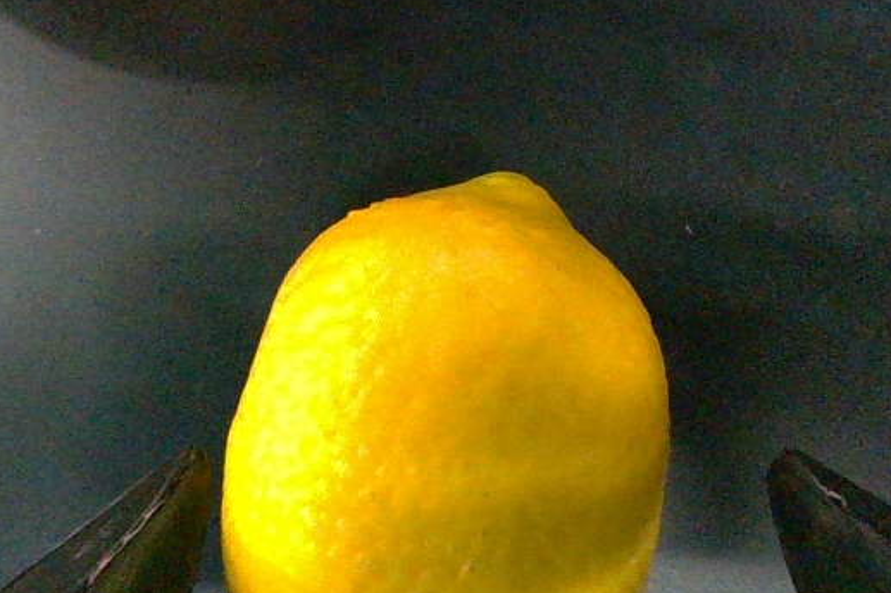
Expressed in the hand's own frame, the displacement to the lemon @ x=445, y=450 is 6 mm left, 22 mm up and 20 mm back.
